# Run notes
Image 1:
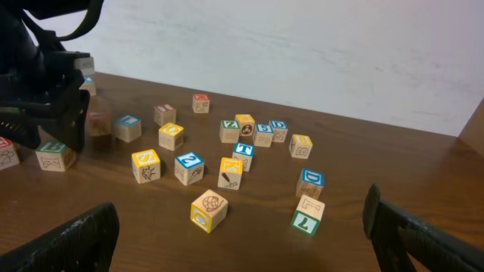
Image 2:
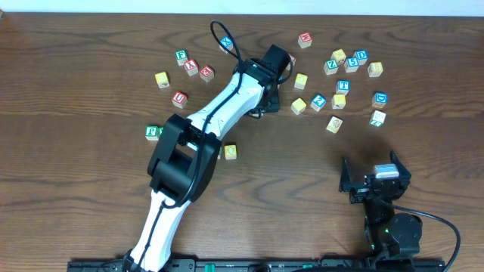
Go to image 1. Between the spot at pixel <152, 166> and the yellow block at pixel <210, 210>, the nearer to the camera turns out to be the yellow block at pixel <210, 210>.
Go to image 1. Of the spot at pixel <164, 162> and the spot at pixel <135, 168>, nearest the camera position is the spot at pixel <135, 168>.
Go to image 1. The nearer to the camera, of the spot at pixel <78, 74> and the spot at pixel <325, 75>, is the spot at pixel <78, 74>.
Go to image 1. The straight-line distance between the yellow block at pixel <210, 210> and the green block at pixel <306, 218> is 11.5 cm.
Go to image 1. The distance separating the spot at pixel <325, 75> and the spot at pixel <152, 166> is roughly 45.0 cm.
